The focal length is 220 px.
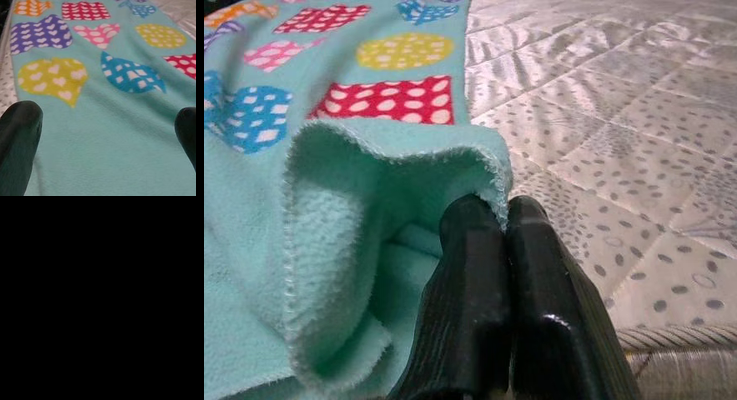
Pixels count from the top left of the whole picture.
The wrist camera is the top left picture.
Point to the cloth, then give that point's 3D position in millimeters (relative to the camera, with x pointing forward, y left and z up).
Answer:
(110,169), at (245, -14, -81)

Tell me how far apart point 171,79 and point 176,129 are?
0.951ft

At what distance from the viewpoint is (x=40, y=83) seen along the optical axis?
0.34 meters

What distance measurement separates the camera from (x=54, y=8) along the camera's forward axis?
62.6cm

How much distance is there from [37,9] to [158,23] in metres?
0.34

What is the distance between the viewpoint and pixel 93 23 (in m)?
0.57

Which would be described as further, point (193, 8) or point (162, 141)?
point (193, 8)

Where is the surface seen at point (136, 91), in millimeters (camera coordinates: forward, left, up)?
(335, -59, 11)

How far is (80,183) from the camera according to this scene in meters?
0.23

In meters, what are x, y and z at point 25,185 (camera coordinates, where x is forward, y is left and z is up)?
(0.083, 0.028, -0.034)

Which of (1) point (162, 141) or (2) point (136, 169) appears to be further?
(1) point (162, 141)

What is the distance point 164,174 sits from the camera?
246 millimetres

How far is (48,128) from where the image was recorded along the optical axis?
0.911ft

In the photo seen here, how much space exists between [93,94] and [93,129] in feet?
0.21

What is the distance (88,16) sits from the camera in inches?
23.89

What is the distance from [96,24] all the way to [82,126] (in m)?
0.36

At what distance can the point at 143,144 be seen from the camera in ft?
0.90

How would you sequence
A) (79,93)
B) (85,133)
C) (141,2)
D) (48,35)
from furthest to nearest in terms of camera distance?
(141,2), (48,35), (79,93), (85,133)
